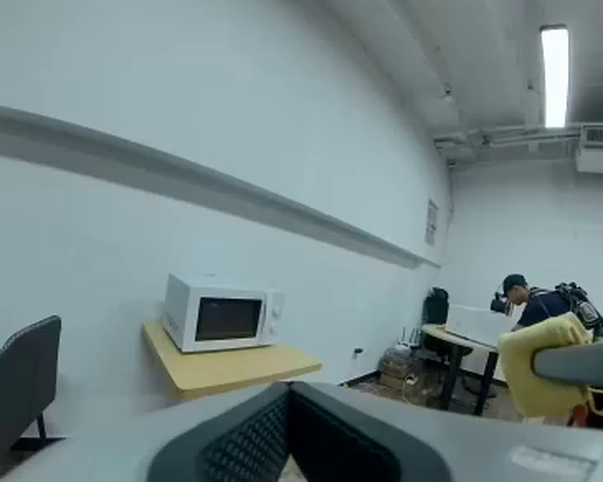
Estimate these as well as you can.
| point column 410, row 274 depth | 2941 millimetres |
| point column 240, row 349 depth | 952 millimetres |
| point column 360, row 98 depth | 1899 millimetres |
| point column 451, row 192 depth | 3586 millimetres |
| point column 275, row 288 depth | 1576 millimetres |
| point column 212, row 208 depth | 1285 millimetres |
